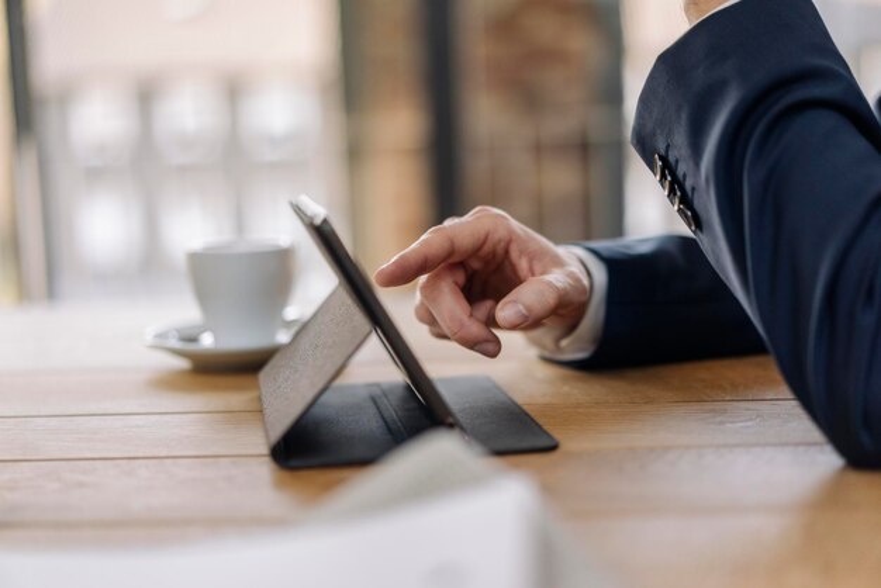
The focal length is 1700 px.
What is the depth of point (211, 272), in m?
1.451
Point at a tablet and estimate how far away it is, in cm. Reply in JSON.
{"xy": [372, 308], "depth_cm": 107.9}
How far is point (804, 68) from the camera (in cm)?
115.6
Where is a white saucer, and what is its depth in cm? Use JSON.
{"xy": [216, 353], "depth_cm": 141.7}
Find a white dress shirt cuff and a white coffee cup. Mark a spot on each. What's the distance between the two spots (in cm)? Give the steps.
White dress shirt cuff: at (587, 325), depth ≈ 139.8 cm
White coffee cup: at (242, 289), depth ≈ 145.7 cm
Gap in the image plane ≈ 29.2 cm
Depth gap = 145.7 - 139.8 = 5.9 cm
Total distance = sqrt(gap in the image plane^2 + depth gap^2) = sqrt(29.2^2 + 5.9^2) = 29.8 cm
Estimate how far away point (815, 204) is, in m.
1.120
